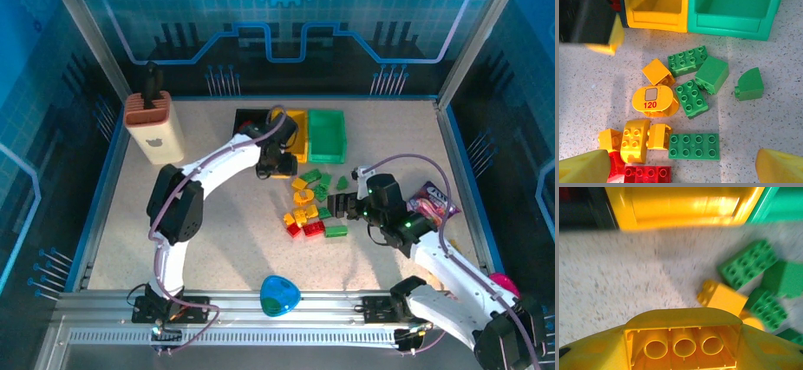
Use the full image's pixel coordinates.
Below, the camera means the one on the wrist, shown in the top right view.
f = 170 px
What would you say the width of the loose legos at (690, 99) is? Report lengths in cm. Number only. 3
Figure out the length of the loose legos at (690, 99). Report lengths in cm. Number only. 5
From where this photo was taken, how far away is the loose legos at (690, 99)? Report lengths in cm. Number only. 24
